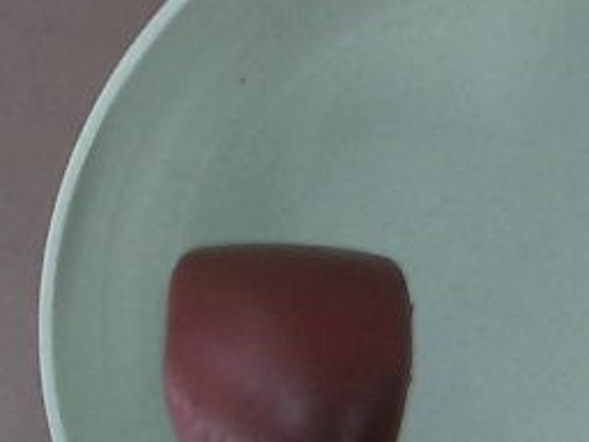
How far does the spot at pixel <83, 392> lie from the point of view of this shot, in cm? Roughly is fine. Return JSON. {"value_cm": 22}
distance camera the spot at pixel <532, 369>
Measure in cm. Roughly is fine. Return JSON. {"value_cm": 24}
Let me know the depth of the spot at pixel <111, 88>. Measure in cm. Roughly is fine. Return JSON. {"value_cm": 20}
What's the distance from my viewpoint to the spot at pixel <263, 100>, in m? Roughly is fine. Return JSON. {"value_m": 0.22}
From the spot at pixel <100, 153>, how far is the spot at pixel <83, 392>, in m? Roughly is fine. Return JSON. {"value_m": 0.05}
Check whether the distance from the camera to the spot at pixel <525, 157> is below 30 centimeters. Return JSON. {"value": true}
